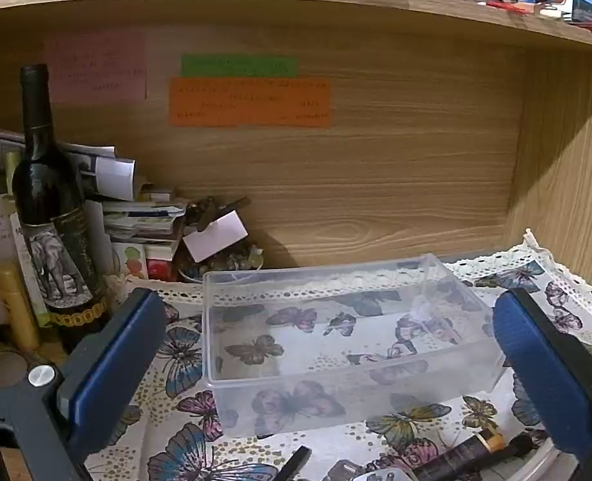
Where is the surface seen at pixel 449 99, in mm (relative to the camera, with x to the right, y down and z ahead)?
(218, -196, 504)

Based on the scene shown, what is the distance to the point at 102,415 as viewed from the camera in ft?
0.25

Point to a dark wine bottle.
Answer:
(53, 214)

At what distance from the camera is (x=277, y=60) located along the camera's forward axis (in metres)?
0.45

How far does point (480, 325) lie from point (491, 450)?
0.429ft

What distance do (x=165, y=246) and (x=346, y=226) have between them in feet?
0.85

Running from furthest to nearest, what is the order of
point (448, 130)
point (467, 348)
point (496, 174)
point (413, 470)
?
point (496, 174), point (448, 130), point (467, 348), point (413, 470)

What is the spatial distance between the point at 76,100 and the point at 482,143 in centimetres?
57.9

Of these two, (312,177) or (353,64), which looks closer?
(353,64)

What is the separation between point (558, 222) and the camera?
1.555ft

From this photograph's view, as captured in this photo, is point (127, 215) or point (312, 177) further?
point (312, 177)

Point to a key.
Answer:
[335, 478]

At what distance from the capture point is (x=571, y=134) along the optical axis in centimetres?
43.0

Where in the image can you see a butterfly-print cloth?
(200, 465)

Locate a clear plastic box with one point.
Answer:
[335,337]

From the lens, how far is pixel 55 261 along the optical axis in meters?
0.31

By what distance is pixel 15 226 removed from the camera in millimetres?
326

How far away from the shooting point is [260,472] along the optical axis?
266 millimetres

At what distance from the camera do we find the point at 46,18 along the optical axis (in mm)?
274

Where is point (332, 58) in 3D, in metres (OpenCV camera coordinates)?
(0.043, -0.227, 0.457)

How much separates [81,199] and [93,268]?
6.8 cm

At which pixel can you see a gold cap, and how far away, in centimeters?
(458, 455), 24.9 centimeters
